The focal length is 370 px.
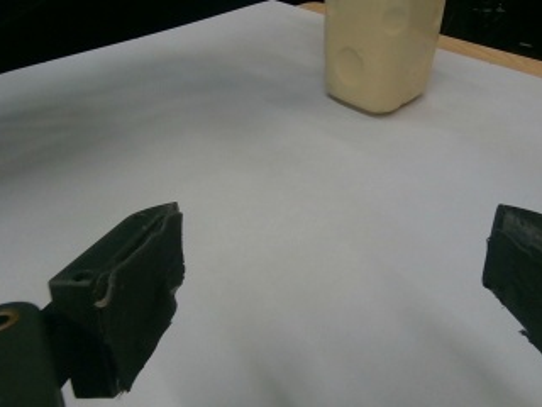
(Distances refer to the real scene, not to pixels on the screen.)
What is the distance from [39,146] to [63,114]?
0.06 meters

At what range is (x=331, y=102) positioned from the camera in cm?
35.7

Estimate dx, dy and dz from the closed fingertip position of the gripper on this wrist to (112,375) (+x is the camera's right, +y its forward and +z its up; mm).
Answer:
(-45, -42, -25)

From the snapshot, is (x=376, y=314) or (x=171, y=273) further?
(x=376, y=314)

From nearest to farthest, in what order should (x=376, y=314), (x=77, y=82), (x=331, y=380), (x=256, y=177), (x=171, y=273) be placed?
(x=171, y=273) → (x=331, y=380) → (x=376, y=314) → (x=256, y=177) → (x=77, y=82)

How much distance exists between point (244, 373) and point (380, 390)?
6.3cm

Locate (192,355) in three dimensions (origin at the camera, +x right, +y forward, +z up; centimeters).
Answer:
(-3.9, 18.5, -7.5)

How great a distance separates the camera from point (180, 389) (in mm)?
174

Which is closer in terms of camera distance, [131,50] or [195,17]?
[131,50]

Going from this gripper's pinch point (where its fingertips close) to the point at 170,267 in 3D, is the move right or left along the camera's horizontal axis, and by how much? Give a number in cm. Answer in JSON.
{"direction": "left", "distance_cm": 4.0}

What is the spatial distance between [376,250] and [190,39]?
0.42 meters

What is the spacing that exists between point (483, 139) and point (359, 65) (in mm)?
121

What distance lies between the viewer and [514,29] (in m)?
1.64

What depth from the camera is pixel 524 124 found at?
305 millimetres

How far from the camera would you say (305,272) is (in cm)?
21.5

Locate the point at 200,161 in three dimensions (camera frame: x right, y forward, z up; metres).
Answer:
(-0.056, 0.303, 0.034)

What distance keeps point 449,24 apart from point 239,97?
59.63 inches

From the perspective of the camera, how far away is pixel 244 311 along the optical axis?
200mm

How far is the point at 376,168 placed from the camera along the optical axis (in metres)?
0.28

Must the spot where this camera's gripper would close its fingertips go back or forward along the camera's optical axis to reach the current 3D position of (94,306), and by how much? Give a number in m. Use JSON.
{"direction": "back", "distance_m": 0.048}

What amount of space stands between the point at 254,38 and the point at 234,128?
8.89 inches

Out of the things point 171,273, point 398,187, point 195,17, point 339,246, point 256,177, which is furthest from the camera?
point 195,17

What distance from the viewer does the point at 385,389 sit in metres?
0.16

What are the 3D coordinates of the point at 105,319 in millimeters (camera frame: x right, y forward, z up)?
(-28, 65, -20)

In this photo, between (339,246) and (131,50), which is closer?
(339,246)

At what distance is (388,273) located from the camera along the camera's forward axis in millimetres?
208

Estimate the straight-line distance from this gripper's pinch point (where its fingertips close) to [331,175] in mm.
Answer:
170
